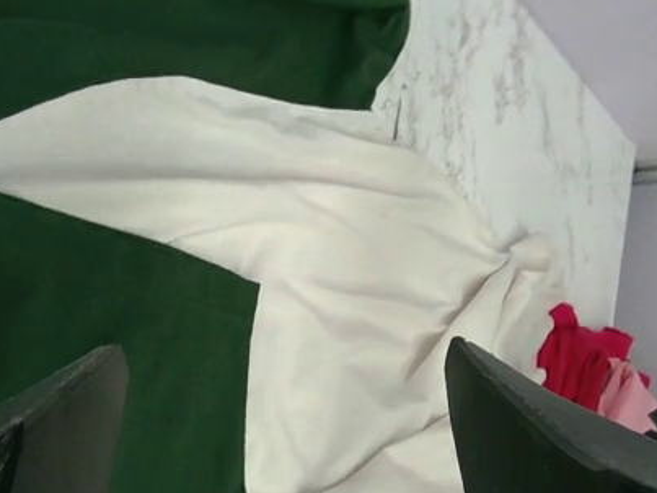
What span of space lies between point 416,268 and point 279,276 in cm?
15.5

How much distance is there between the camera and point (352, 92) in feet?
1.51

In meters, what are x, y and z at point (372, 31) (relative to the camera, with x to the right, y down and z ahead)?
(0.031, -0.155, 0.473)

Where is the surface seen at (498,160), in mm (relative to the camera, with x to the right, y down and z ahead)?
(165, -83, 641)

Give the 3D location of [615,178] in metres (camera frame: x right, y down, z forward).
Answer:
(0.380, -0.089, 0.874)

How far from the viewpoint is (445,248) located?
56.6 centimetres

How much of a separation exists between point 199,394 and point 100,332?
0.246 feet

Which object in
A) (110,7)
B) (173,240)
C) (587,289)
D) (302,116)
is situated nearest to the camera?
(110,7)

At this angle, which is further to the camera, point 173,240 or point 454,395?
point 173,240

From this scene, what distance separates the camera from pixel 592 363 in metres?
0.68

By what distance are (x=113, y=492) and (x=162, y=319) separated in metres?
0.10

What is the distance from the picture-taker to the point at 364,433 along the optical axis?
0.49m

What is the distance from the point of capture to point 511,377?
0.12m

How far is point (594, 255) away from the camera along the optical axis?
2.684 ft

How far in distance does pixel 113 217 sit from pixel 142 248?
0.074ft

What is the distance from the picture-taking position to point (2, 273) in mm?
289

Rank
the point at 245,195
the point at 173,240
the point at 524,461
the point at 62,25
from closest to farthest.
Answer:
the point at 524,461 < the point at 62,25 < the point at 173,240 < the point at 245,195

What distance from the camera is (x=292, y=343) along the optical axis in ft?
1.41

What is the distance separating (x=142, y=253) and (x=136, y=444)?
10.4cm

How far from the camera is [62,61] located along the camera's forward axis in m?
0.31

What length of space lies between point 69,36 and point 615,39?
0.60 m

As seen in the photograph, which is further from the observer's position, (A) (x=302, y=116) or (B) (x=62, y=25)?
(A) (x=302, y=116)
